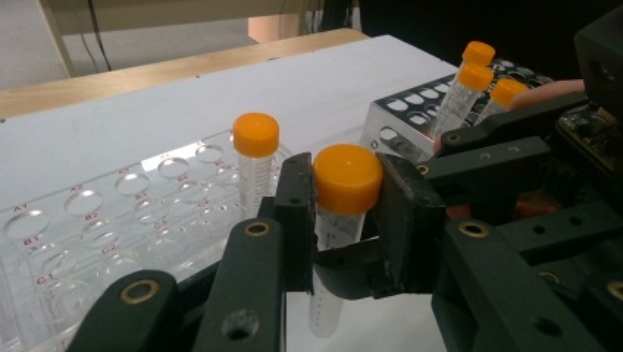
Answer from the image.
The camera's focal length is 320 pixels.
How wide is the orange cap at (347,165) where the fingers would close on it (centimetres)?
approximately 2.0 cm

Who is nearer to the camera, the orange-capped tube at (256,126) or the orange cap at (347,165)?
the orange cap

